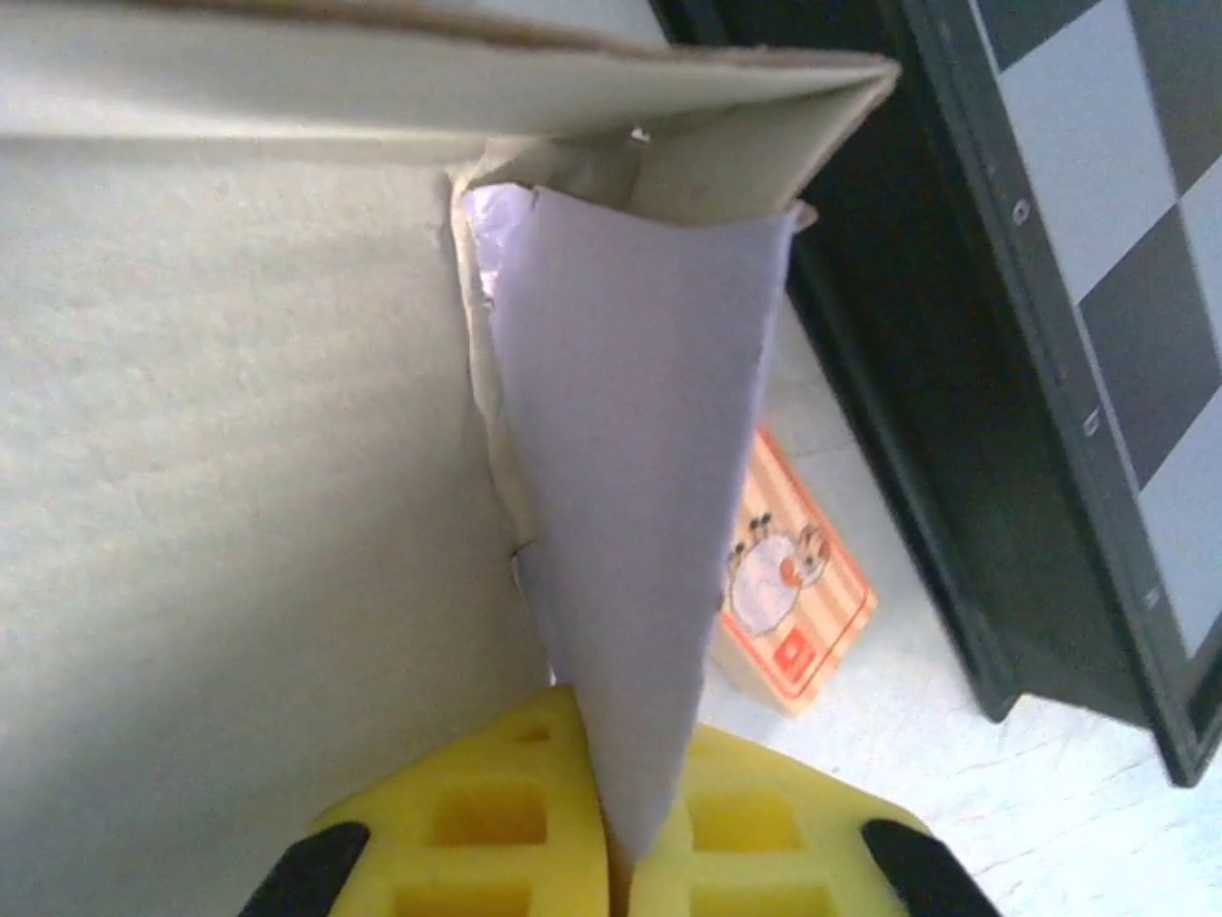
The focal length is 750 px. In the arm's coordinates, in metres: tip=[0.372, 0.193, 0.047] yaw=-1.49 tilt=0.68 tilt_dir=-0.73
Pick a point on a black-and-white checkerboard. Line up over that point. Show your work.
Black-and-white checkerboard: at (1110, 85)
Where the gripper would land: (516, 682)
Gap right in the image ≈ 0.092 m
Gap up in the image ≈ 0.097 m
Image right, in the arm's axes = (cos(yaw), sin(yaw)) = (cos(-1.49), sin(-1.49)) = (0.081, -0.997)
Image up, in the arm's axes = (-sin(yaw), cos(yaw)) = (0.997, 0.081)
Move = gap right × image right + gap up × image up = 0.092 × (0.081, -0.997) + 0.097 × (0.997, 0.081) = (0.104, -0.084) m
Target = tip + move = (0.372, 0.193) + (0.104, -0.084) = (0.476, 0.109) m
Distance to move = √(0.104² + (-0.084)²) = 0.134 m
Lined up before moving (within 0.02 m)? 0.134 ≥ 0.02, so no
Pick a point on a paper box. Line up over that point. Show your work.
Paper box: at (273, 501)
Where the gripper would land: (516, 682)
Gap right in the image ≈ -0.036 m
Gap up in the image ≈ 0.030 m
Image right, in the arm's axes = (cos(yaw), sin(yaw)) = (cos(-1.49), sin(-1.49)) = (0.081, -0.997)
Image up, in the arm's axes = (-sin(yaw), cos(yaw)) = (0.997, 0.081)
Move = gap right × image right + gap up × image up = -0.036 × (0.081, -0.997) + 0.030 × (0.997, 0.081) = (0.027, 0.038) m
Target = tip + move = (0.372, 0.193) + (0.027, 0.038) = (0.399, 0.231) m
Distance to move = √(0.027² + 0.038²) = 0.047 m
Lined up before moving (within 0.02 m)? 0.047 ≥ 0.02, so no
